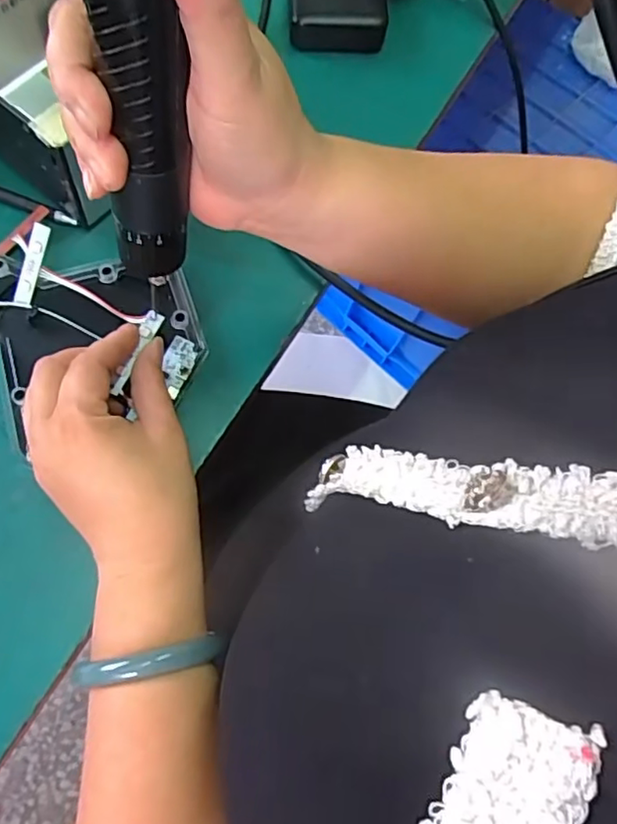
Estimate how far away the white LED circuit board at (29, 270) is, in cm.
37.9
